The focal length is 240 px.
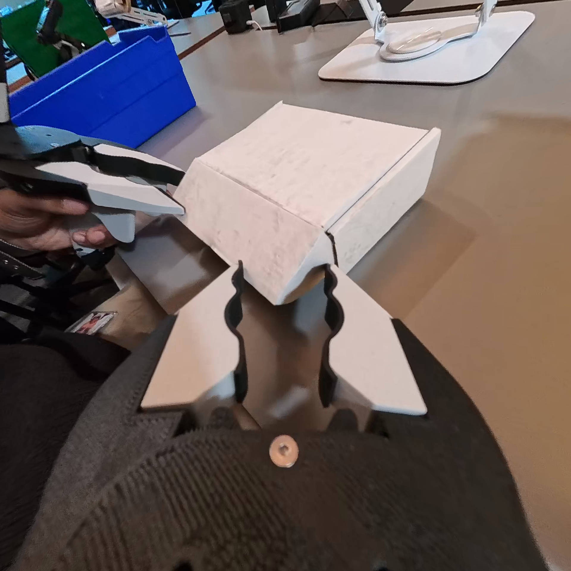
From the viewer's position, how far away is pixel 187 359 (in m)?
0.074

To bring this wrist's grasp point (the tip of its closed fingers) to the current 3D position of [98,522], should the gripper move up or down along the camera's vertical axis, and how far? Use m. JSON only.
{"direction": "down", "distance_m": 0.055}

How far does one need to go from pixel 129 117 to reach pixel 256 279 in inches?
16.70

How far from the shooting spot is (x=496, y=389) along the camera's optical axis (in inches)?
4.84

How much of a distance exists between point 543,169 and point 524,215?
0.050 meters

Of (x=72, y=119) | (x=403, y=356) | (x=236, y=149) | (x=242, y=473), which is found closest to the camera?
(x=242, y=473)

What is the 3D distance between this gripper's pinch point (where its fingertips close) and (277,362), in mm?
66

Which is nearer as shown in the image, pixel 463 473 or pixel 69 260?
pixel 463 473

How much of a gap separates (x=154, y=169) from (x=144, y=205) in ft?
0.188

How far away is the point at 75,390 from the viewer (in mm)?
202

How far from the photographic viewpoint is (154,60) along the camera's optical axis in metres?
0.365

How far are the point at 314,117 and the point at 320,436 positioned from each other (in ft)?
0.733

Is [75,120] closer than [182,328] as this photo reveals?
No

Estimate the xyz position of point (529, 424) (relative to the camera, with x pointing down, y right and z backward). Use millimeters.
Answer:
(66, 115, -113)

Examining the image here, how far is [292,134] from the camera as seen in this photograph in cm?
18.9

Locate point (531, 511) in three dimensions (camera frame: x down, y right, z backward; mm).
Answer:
(94, 102, -99)

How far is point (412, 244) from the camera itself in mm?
178

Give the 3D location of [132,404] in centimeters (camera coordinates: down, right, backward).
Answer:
(3.1, -3.9, -6.2)

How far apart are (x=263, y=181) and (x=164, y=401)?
0.145 m

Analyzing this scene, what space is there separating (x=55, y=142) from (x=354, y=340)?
0.282 meters

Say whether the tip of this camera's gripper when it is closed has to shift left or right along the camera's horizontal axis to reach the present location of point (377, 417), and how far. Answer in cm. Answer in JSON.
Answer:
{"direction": "right", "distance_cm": 2.4}

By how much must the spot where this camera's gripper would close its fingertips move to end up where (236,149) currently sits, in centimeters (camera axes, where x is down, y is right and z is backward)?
(-9.7, -4.0, -4.4)

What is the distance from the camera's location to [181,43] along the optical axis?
0.735m

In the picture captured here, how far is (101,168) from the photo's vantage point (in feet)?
0.717

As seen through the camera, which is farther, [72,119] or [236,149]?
[72,119]

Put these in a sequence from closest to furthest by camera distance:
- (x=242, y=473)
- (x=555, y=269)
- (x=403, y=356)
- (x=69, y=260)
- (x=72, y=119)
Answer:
(x=242, y=473) < (x=403, y=356) < (x=555, y=269) < (x=72, y=119) < (x=69, y=260)

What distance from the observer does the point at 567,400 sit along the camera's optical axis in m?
0.113
